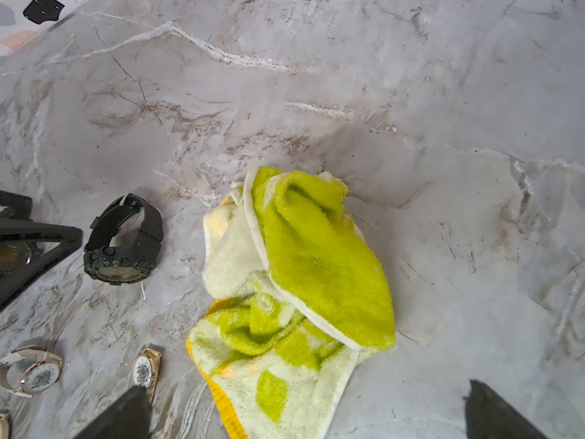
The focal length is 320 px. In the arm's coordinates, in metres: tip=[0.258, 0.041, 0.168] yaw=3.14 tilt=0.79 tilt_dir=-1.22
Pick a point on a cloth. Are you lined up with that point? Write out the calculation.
Cloth: at (299, 317)
Where the gripper would land if lowered straight down: (379, 352)
Gap right in the image ~ -0.055 m
Gap up in the image ~ 0.021 m
Image right, in the arm's axes = (cos(yaw), sin(yaw)) = (cos(3.14), sin(3.14)) = (-1.000, 0.002)
Image up, in the arm's axes = (-sin(yaw), cos(yaw)) = (-0.002, -1.000)
Move = gap right * image right + gap up * image up = -0.055 * (-1.000, 0.002) + 0.021 * (-0.002, -1.000) = (0.055, -0.021) m
Target = tip + move = (0.258, 0.041) + (0.055, -0.021) = (0.313, 0.020) m
Length of the move = sqrt(0.055**2 + (-0.021)**2) = 0.059 m
Lined up (within 0.02 m)? 0.059 >= 0.02, so no
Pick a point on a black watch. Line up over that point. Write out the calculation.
Black watch: at (117, 265)
Where the gripper would land if lowered straight down: (379, 352)
Gap right in the image ~ -0.226 m
Gap up in the image ~ 0.061 m
Image right, in the arm's axes = (cos(yaw), sin(yaw)) = (cos(3.14), sin(3.14)) = (-1.000, 0.002)
Image up, in the arm's axes = (-sin(yaw), cos(yaw)) = (-0.002, -1.000)
Move = gap right * image right + gap up * image up = -0.226 * (-1.000, 0.002) + 0.061 * (-0.002, -1.000) = (0.226, -0.061) m
Target = tip + move = (0.258, 0.041) + (0.226, -0.061) = (0.484, -0.020) m
Length of the move = sqrt(0.226**2 + (-0.061)**2) = 0.234 m
Lined up before moving (within 0.02 m)? 0.234 >= 0.02, so no
